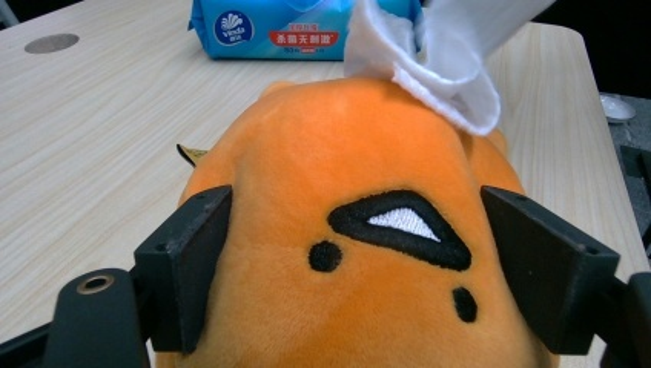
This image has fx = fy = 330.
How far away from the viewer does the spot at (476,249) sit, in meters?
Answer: The spot at (476,249) lies at roughly 0.077 m from the camera.
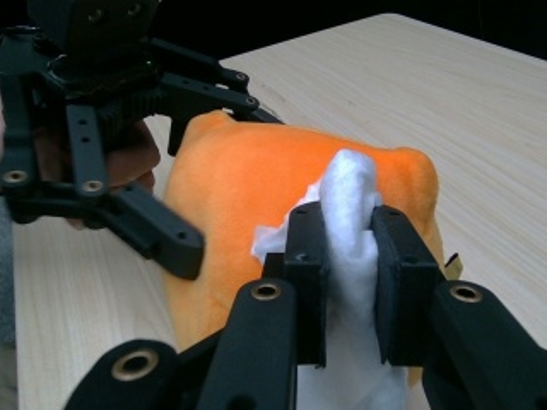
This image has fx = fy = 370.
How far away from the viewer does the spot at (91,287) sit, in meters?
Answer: The spot at (91,287) lies at roughly 0.264 m from the camera.
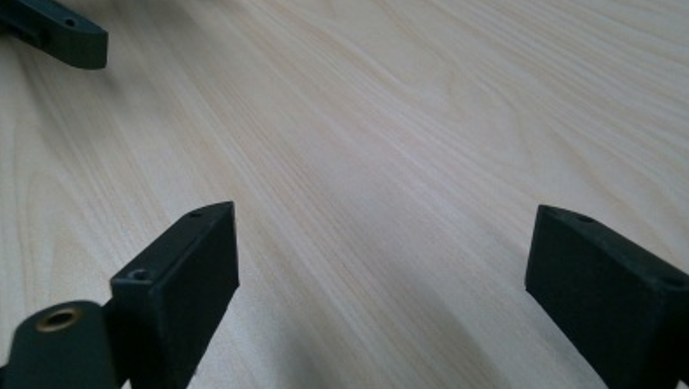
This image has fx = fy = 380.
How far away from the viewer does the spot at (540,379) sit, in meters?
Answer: The spot at (540,379) lies at roughly 0.110 m from the camera.
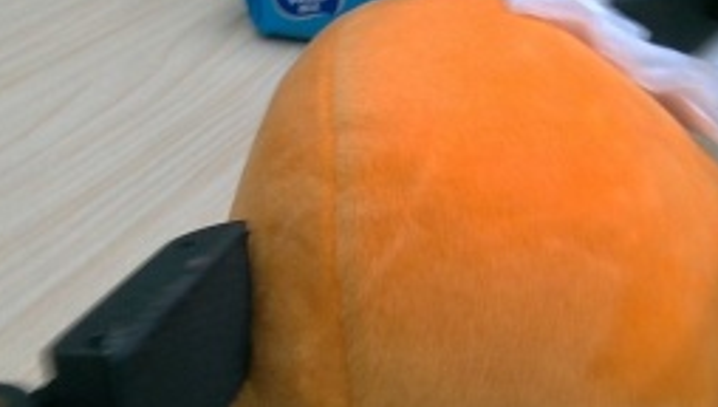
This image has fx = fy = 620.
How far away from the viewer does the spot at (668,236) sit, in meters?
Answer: The spot at (668,236) lies at roughly 0.079 m from the camera.
